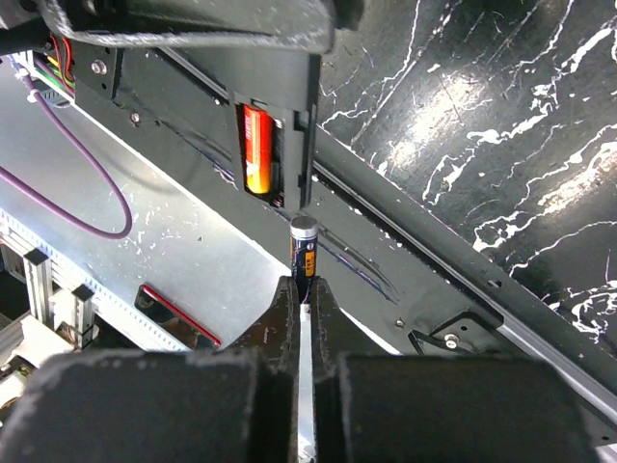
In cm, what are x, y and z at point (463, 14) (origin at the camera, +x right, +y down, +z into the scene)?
(9.5, -13.9, 23.5)

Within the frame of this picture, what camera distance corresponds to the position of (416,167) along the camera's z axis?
304mm

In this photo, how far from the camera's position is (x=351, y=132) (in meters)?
0.310

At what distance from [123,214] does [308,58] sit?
47.1 centimetres

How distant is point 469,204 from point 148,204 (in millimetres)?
370

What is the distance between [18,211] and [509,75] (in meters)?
0.743

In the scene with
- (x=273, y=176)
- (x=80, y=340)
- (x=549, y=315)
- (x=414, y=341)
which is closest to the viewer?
(x=273, y=176)

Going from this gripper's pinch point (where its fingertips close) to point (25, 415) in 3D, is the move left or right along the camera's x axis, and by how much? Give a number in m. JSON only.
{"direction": "left", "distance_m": 0.022}

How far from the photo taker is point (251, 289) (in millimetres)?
484

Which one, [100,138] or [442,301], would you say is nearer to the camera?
[442,301]

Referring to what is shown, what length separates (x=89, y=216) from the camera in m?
0.547

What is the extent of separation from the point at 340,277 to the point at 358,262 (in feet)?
0.097

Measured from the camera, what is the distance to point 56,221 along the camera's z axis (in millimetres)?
600

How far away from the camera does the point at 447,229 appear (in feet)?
1.093

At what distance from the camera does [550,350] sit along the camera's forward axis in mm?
358

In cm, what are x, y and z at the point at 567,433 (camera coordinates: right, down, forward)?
(2.1, 1.6, 3.0)

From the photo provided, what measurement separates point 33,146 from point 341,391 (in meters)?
0.620

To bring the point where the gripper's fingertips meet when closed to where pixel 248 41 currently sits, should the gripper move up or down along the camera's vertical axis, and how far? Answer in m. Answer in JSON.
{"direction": "up", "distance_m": 0.074}

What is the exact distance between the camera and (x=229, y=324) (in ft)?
1.810

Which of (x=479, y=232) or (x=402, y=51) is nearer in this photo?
(x=402, y=51)

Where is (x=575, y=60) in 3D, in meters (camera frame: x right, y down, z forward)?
(0.158, -0.106, 0.225)

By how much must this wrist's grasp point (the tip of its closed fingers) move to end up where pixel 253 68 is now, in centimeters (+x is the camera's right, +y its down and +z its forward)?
(-1.8, -7.4, -2.6)

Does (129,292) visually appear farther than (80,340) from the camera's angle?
No

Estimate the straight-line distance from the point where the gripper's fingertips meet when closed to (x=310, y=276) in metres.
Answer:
0.011

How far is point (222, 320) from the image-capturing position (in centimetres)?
55.4

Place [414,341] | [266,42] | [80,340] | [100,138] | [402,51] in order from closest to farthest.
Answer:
1. [266,42]
2. [402,51]
3. [414,341]
4. [100,138]
5. [80,340]

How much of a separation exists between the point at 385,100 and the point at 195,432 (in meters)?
0.288
